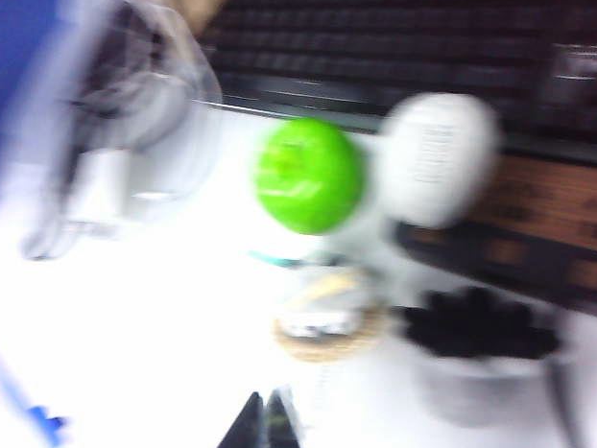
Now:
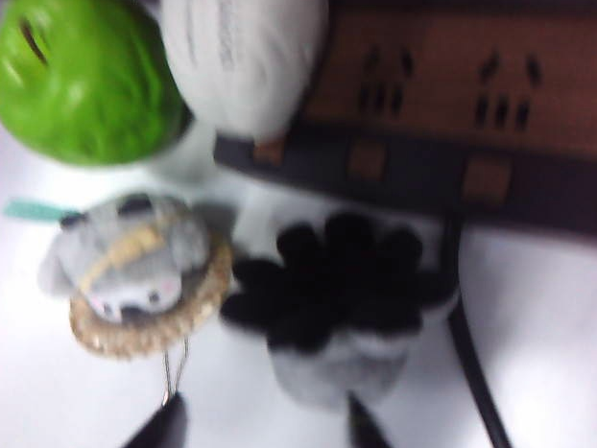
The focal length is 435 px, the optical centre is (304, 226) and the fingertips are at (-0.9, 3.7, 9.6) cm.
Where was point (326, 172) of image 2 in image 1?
[468, 253]
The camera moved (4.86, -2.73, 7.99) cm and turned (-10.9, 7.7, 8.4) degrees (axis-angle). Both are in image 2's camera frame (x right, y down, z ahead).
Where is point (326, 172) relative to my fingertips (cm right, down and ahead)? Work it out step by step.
Same point in image 1: (468, 253)
Lens distortion: small
Without the rotation = (468, 253) rotated by (10.9, -7.7, -8.4) degrees = (402, 151)
Parallax in x = 402 - 326 = 76 px
Pixels from centre = 402 - 304 = 98 px
Depth = (focal length · move right - pixels from centre · move ahead) / parallax = (435 · 4.86 - 98 · 7.99) / 76 = (2114.1 - 783.02) / 76 = 1331.08 / 76 = 17.5 cm
Right of the camera = (x - centre x) · depth / focal length = (326 - 304) · 17.5 / 435 = 0.9 cm
Down from the camera = (y - centre y) · depth / focal length = (172 - 226) · 17.5 / 435 = -2.2 cm
Offset = (right, down, depth) - fingertips = (0.9, -2.2, 17.5) - (-0.9, 3.7, 9.6) = (1.8, -5.9, 7.9) cm
Would closing now pinch that exact spot? no
